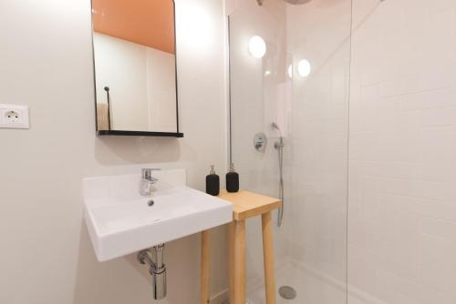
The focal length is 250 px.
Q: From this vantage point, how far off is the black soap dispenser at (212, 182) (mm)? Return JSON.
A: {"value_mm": 1284}
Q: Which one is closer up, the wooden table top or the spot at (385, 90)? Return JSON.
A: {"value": "wooden table top"}
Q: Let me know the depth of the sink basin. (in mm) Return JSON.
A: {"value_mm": 1075}
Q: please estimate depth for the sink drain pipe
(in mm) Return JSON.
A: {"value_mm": 1012}
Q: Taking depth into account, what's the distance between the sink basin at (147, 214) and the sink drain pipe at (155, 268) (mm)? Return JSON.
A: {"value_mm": 224}
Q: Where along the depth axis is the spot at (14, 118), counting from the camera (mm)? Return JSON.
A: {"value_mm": 905}
